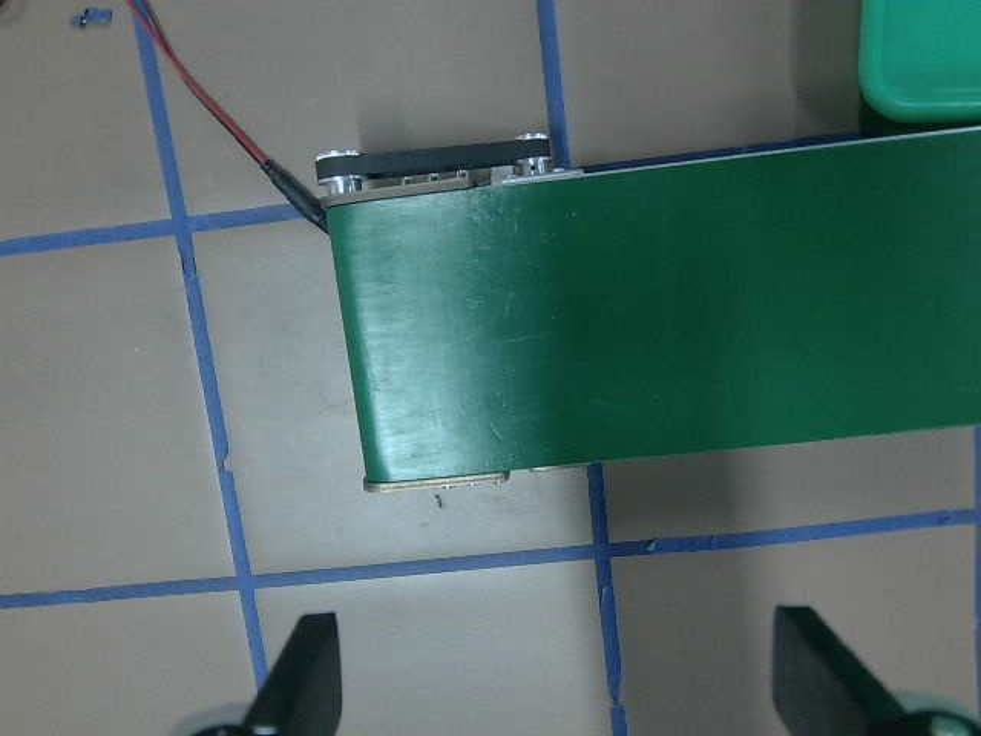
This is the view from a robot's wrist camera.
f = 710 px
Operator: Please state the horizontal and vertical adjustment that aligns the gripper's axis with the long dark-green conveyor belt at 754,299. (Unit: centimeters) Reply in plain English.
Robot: The gripper should go 12 cm to the right and 7 cm up.
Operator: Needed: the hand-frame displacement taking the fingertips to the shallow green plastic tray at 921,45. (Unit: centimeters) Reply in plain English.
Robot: 23 cm to the right, 21 cm up and 27 cm forward.
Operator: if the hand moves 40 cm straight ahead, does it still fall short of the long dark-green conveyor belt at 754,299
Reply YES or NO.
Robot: NO.
